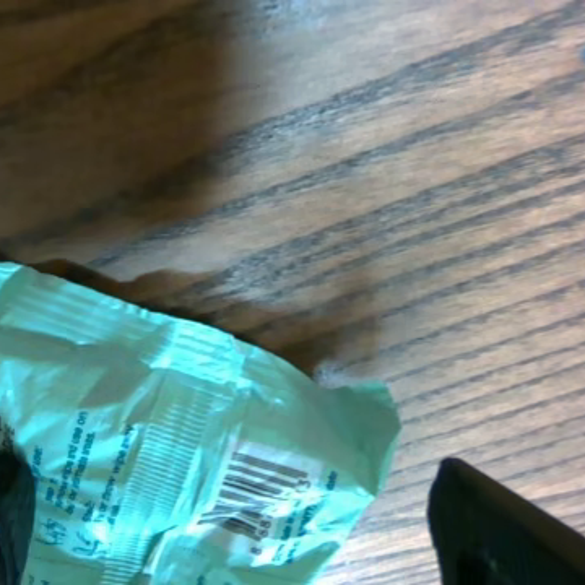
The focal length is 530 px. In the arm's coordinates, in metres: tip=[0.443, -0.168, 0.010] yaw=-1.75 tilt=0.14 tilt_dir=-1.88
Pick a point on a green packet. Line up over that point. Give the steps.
Green packet: pixel (210, 463)
Where the gripper would land: (219, 480)
Gap right in the picture ≈ -0.002 m
Gap up in the picture ≈ 0.011 m
Picture right, in the arm's axes = (cos(yaw), sin(yaw)) = (cos(-1.75), sin(-1.75)) = (-0.178, -0.984)
Picture up, in the arm's axes = (-sin(yaw), cos(yaw)) = (0.984, -0.178)
Move = gap right · picture right + gap up · picture up = -0.002 · (-0.178, -0.984) + 0.011 · (0.984, -0.178) = (0.011, 0.000) m
New position = tip + move = (0.443, -0.168) + (0.011, 0.000) = (0.454, -0.168) m
Distance to move = √(0.011² + 0.000²) = 0.011 m
Lined up to begin with (within 0.02 m)? 0.011 < 0.02, so yes
